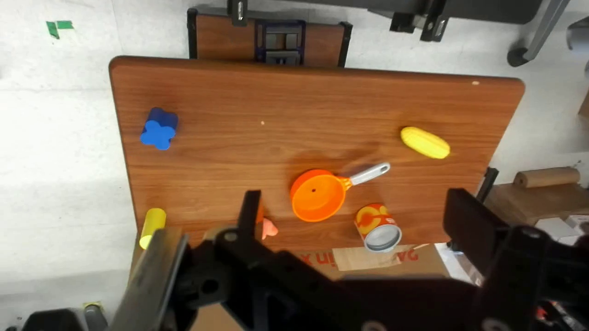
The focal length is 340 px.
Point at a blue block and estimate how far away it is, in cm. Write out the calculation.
Location: (158, 128)
Edge pixels: (154, 146), (166, 111)
Span in pixels = sqrt((166 - 154)^2 + (146 - 111)^2) = 37 px
Actual span ≈ 4.7 cm
Depth = focal length * actual span / span in pixels = 340 * 4.7 / 37 = 43.2 cm
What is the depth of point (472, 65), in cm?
124.5
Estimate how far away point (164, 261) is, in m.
0.100
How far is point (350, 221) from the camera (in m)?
0.608
